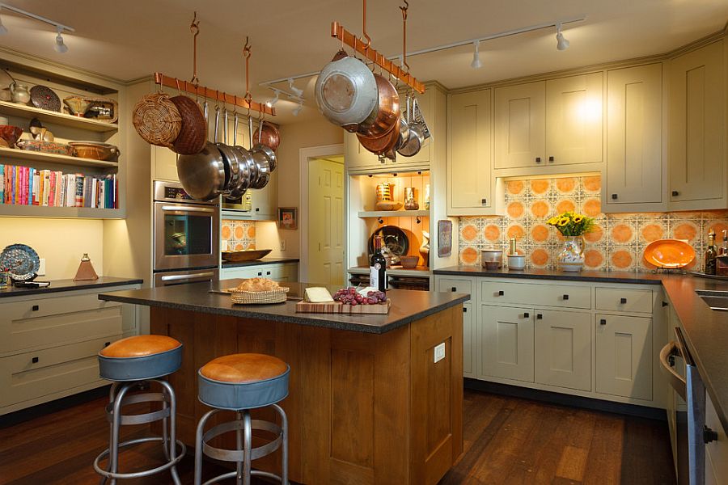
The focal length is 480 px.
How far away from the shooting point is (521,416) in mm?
3381

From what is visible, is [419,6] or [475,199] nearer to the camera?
[419,6]

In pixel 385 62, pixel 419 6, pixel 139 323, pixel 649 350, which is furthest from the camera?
pixel 139 323

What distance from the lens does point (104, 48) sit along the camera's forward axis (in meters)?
3.39

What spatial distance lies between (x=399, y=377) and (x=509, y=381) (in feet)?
6.69

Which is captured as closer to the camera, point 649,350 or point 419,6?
point 419,6

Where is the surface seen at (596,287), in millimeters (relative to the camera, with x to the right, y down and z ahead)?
(1667, 322, 3469)

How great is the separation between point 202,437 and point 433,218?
8.63 ft

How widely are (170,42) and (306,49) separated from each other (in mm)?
919

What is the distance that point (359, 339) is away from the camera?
7.09ft

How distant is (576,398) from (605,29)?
2.55 meters

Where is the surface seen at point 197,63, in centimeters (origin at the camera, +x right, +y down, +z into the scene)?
(-127, -137, 369)

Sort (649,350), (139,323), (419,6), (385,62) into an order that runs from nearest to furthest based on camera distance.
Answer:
(385,62) → (419,6) → (649,350) → (139,323)

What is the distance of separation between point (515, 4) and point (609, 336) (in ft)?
7.55

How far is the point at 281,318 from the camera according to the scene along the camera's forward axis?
2.02 metres

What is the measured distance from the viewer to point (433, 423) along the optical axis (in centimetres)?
232

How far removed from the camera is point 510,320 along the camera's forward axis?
149 inches

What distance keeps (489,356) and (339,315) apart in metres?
2.24

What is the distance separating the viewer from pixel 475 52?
10.5 feet

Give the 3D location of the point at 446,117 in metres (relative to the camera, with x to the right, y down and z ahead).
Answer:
(0.74, -1.11, 4.31)

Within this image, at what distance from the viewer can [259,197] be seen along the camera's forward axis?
5332 mm

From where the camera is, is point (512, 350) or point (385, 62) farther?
point (512, 350)

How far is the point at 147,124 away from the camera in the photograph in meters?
2.39
